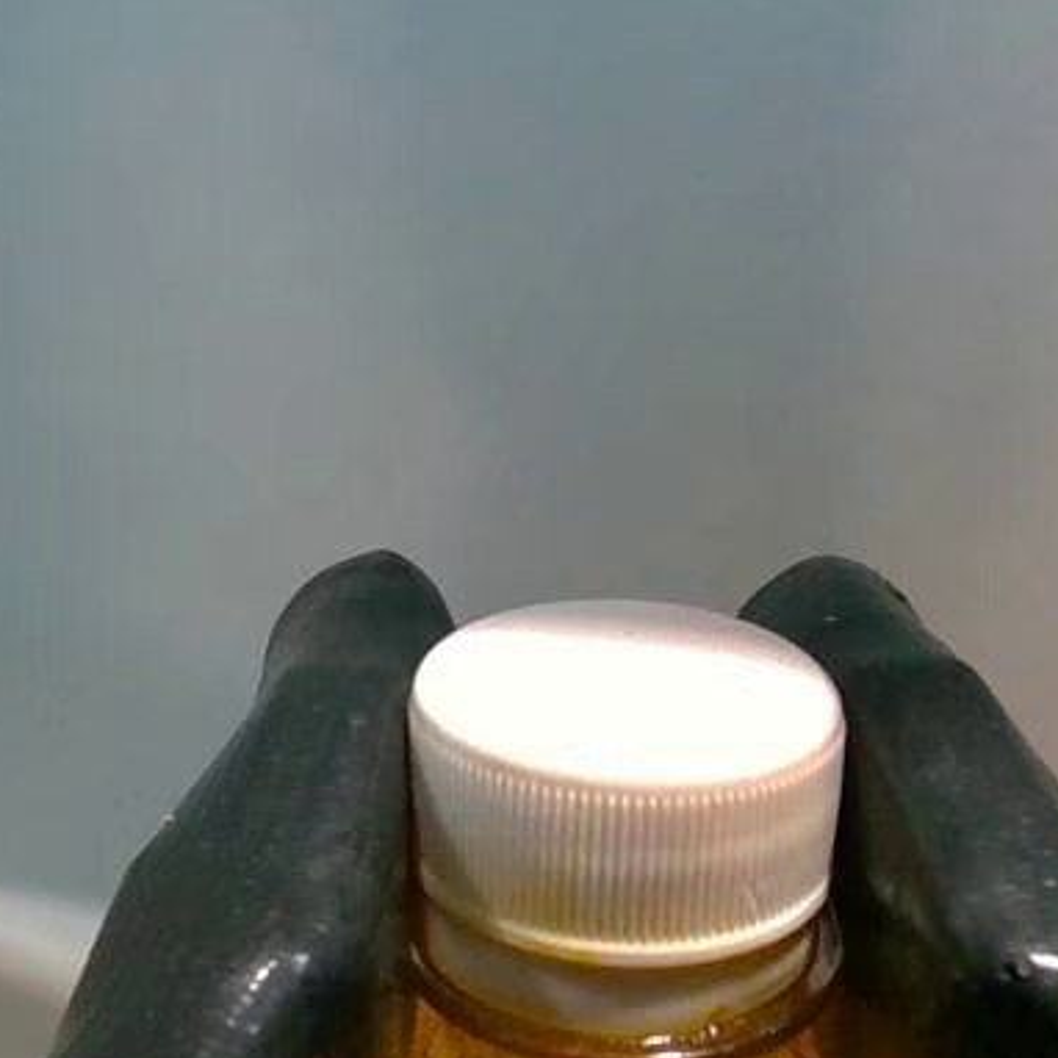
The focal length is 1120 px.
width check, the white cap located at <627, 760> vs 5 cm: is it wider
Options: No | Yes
No
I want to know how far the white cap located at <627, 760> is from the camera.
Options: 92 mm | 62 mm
62 mm
